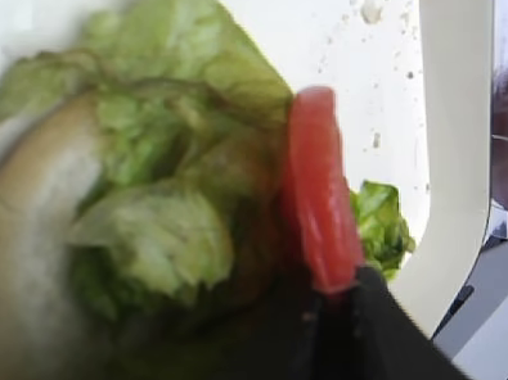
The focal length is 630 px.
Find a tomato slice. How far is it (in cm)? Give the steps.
Position in the image: (317, 190)
Edge pixels: (297, 95), (334, 293)
Apparent size = sqrt((334 - 297)^2 + (293 - 95)^2) = 201 px
Actual size: about 3.7 cm
Depth = focal length * actual size / apparent size = 630 * 3.7 / 201 = 11.6 cm
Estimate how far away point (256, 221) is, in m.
0.114
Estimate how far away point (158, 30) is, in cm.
11.2
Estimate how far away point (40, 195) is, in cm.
10.2
